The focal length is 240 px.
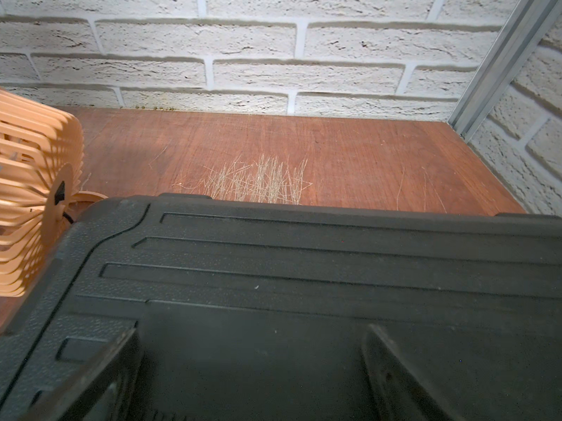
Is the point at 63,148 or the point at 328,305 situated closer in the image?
the point at 328,305

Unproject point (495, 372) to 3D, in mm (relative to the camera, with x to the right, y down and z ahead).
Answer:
(84, 60, 106)

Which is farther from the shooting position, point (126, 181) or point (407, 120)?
point (407, 120)

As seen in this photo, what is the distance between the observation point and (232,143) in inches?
12.78

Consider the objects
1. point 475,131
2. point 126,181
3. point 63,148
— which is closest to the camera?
point 63,148

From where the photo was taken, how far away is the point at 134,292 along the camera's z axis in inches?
4.38

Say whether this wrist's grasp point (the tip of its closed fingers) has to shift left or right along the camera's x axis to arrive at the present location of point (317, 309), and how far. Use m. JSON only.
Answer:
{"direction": "right", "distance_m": 0.027}

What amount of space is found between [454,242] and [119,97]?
494 millimetres

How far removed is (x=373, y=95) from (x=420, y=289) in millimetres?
360

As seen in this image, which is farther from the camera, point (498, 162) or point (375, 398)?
point (498, 162)

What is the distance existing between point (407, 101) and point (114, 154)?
45.2 cm

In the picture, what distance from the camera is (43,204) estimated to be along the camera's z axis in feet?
0.426

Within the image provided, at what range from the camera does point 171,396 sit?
0.287ft

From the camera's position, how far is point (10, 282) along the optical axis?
0.118m

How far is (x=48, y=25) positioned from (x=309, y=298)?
20.11 inches

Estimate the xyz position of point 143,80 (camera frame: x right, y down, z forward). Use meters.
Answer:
(-0.231, -0.204, 0.370)

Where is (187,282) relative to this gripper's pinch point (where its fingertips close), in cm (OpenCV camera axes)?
(-3.7, -1.5, 2.2)

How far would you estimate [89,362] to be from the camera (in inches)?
2.53

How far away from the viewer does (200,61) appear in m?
0.358

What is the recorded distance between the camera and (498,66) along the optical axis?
14.32 inches

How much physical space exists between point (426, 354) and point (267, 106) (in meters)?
0.390

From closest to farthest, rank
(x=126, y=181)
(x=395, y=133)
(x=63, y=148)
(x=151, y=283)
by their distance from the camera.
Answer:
1. (x=151, y=283)
2. (x=63, y=148)
3. (x=126, y=181)
4. (x=395, y=133)

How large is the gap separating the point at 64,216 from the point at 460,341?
25.1cm

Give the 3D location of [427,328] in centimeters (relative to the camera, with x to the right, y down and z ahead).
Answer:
(6.4, 4.9, 11.5)

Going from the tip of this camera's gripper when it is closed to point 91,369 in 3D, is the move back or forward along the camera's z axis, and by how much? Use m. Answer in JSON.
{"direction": "back", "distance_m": 0.034}

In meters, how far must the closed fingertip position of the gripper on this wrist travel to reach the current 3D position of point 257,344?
0.008

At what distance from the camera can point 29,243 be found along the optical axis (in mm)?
125
